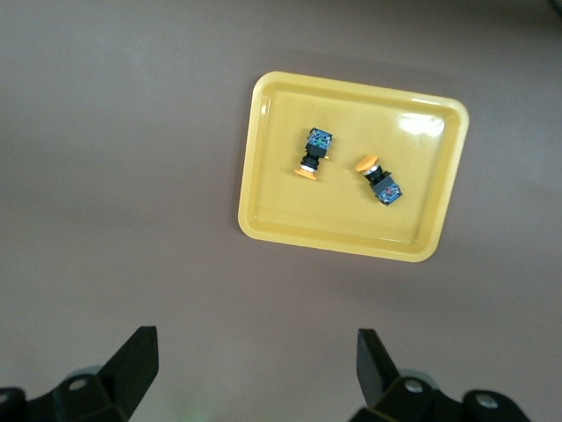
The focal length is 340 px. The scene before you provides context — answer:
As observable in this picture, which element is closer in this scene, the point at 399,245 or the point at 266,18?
the point at 266,18

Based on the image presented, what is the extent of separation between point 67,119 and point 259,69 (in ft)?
1.08

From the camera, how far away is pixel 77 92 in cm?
54.9

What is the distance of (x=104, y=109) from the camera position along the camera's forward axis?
1.817 ft

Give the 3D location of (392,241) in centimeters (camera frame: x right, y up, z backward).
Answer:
(19.0, -5.0, -58.9)

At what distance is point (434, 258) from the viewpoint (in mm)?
593

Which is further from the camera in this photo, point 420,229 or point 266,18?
point 420,229

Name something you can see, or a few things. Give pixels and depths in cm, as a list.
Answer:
- yellow tray [263,202]: 58.1 cm

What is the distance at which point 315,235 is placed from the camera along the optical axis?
0.58 metres

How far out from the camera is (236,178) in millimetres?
573

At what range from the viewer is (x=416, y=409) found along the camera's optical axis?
0.09 meters

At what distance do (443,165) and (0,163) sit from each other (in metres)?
0.75

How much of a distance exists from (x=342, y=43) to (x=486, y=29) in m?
0.22

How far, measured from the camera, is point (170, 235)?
1.958ft

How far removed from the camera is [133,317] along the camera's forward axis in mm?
633

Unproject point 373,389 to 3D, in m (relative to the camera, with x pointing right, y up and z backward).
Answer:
(0.032, -0.063, -0.121)

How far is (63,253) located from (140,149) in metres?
0.24

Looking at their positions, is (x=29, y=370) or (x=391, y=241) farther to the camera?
(x=29, y=370)
